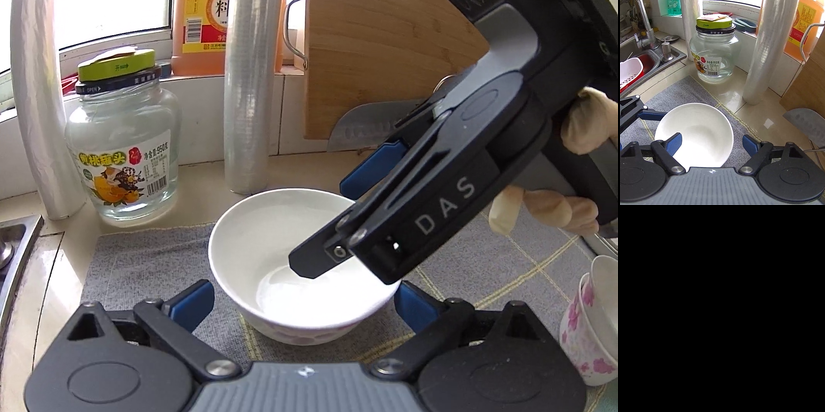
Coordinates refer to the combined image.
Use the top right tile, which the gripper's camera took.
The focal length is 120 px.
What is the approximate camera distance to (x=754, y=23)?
0.286m

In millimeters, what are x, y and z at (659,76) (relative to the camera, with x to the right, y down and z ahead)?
(-178, -78, 297)

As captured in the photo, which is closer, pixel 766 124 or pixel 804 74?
pixel 804 74

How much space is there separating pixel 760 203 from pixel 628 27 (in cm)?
130.5

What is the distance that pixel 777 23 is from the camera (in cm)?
11.7

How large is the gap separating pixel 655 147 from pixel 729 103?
0.636 ft

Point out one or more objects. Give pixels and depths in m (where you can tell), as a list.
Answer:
- white bowl (694, 134): 0.192 m
- grey mat (684, 93): 0.260 m
- glass jar (714, 52)

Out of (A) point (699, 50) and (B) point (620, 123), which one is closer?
(B) point (620, 123)

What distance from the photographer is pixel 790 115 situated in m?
0.179

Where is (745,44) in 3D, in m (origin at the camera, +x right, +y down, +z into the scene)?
(0.060, -0.145, 0.261)

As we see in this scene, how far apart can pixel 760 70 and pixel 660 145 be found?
181mm

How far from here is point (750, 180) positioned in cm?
4.4

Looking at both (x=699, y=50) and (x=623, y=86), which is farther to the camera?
(x=623, y=86)

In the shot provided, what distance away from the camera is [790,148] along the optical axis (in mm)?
80

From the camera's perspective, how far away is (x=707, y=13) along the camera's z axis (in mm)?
362

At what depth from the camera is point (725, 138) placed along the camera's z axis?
16.2cm

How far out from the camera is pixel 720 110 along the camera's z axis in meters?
0.239

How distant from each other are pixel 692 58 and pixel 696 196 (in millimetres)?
354
